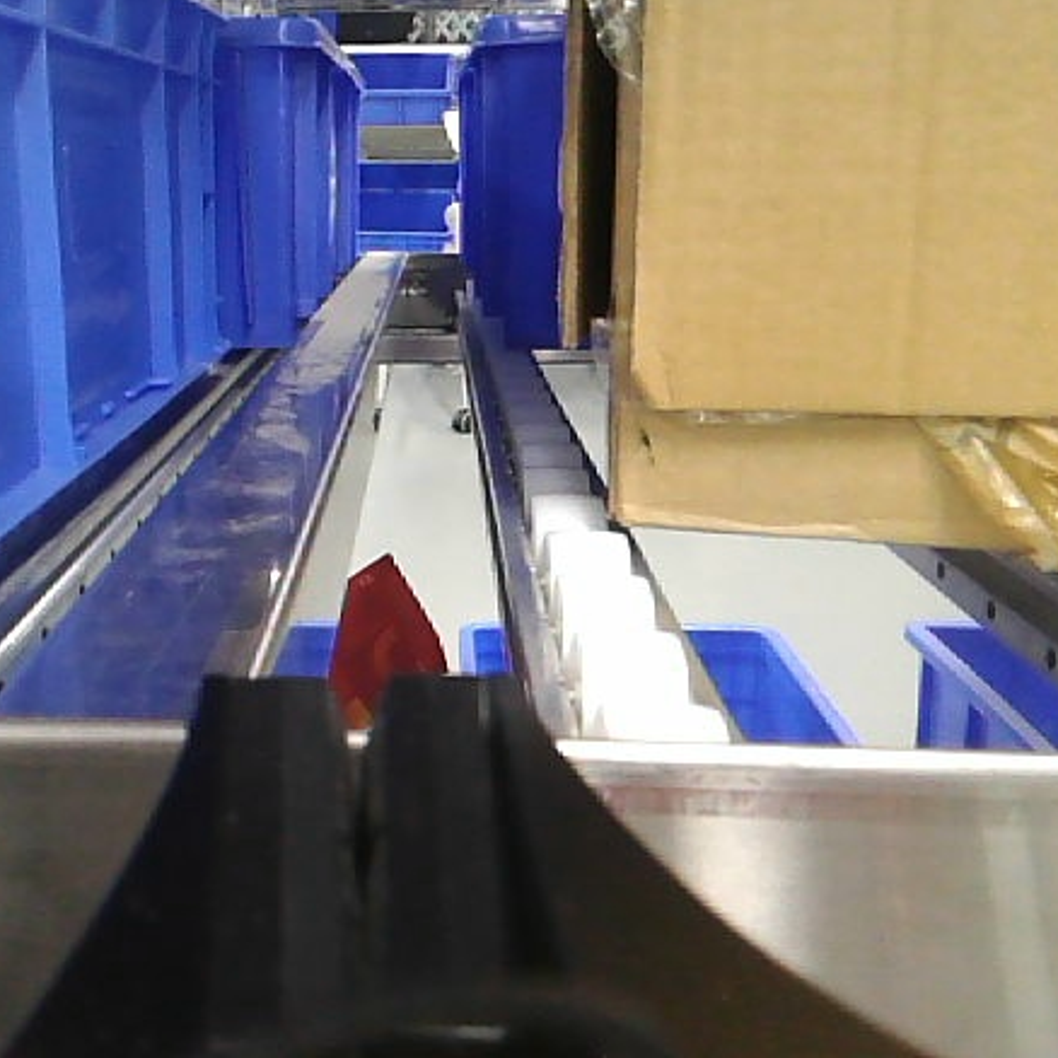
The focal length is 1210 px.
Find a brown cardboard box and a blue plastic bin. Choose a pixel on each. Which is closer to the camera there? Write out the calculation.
Brown cardboard box: pixel (873, 189), depth ≈ 28.4 cm
Blue plastic bin: pixel (288, 141), depth ≈ 61.5 cm
Comparison: 28.4 < 61.5
Answer: brown cardboard box
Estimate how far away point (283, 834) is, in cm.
8.5
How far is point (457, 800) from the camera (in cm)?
9.3
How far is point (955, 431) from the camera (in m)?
0.293
